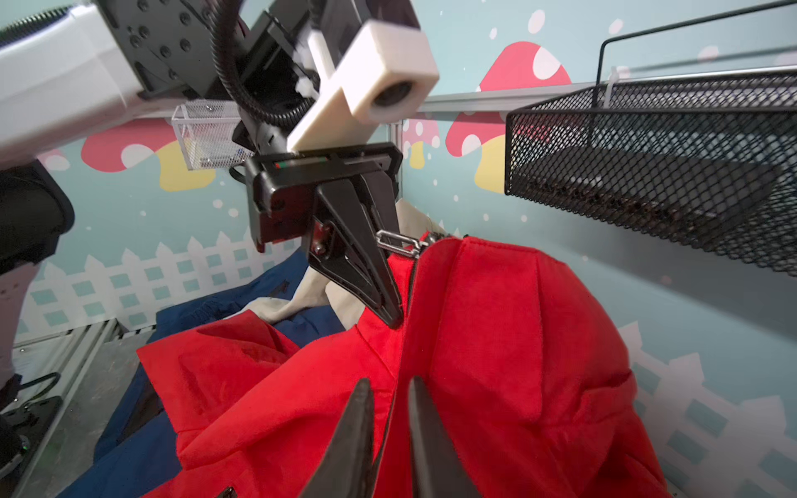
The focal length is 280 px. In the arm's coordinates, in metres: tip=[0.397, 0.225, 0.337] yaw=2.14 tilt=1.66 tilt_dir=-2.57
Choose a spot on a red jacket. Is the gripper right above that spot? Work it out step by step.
Red jacket: pixel (507, 338)
Going straight down, the gripper lands at: (393, 400)
Error right in the image ≈ 0.045 m
Error up in the image ≈ 0.021 m
Image right, in the arm's axes = (cos(yaw), sin(yaw)) = (cos(2.14), sin(2.14)) = (-0.539, 0.842)
Image up, in the arm's axes = (-sin(yaw), cos(yaw)) = (-0.842, -0.539)
Move = error right × image right + error up × image up = 0.045 × (-0.539, 0.842) + 0.021 × (-0.842, -0.539) = (-0.042, 0.027) m
Target = tip + move = (0.397, 0.225) + (-0.042, 0.027) = (0.355, 0.252) m
Distance to move = √((-0.042)² + 0.027²) = 0.050 m
Lined up (within 0.02 m)? 0.050 ≥ 0.02, so no
